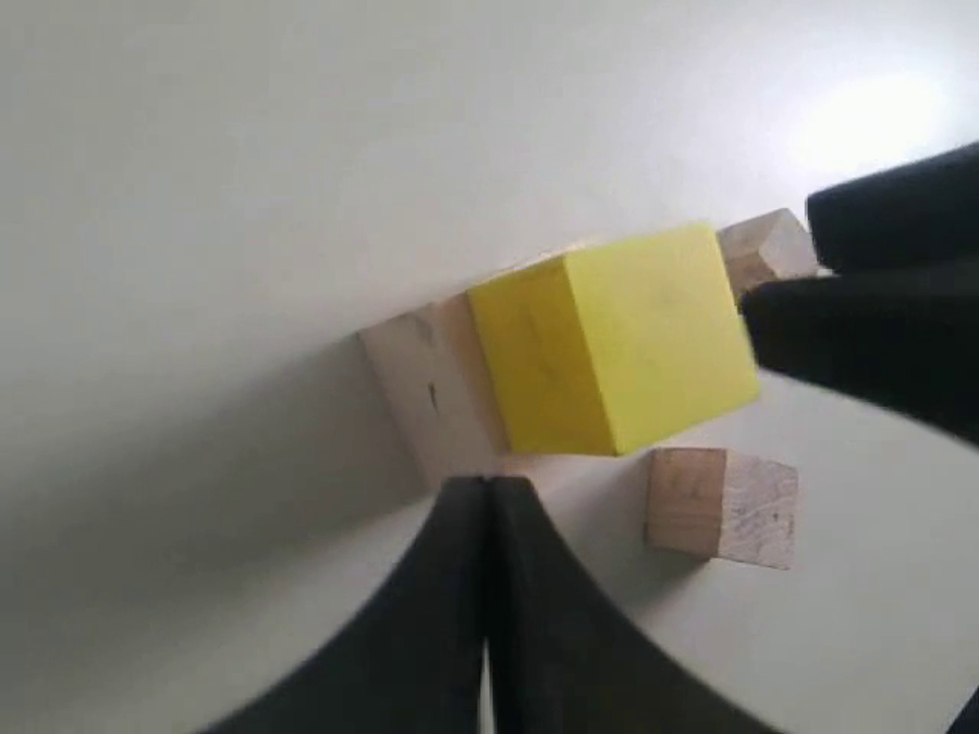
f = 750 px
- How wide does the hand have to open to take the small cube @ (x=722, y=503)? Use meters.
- about 0.048 m
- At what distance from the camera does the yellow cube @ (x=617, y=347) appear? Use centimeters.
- about 21.6 cm
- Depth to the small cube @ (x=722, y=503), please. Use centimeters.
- about 34.6 cm
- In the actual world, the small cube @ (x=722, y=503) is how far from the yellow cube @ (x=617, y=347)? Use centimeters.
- about 16.5 cm
